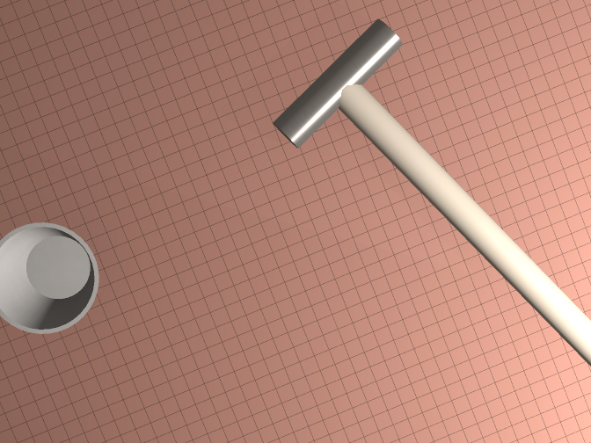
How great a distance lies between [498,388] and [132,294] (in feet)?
0.95

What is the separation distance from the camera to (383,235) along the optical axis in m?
0.90

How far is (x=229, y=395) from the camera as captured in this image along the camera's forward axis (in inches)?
35.51

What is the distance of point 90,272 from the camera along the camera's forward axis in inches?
34.73

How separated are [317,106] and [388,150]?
63 millimetres

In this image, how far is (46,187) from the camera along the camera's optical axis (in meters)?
0.89

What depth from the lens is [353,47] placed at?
87.4 centimetres

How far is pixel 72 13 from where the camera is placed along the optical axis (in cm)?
87.9

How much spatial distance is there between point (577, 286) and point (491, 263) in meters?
0.08

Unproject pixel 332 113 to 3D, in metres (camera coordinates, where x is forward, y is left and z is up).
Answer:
(0.882, -0.028, 0.080)

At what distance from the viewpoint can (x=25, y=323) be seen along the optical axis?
812mm

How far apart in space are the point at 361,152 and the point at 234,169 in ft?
0.32

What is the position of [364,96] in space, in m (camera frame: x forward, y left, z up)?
(0.873, -0.051, 0.093)

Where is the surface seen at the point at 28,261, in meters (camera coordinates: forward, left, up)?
(0.883, 0.199, -0.030)

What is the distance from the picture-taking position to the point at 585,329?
892mm

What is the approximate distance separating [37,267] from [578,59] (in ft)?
1.44

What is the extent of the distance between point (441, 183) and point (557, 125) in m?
0.11

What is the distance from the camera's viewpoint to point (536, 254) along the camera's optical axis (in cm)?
91.2
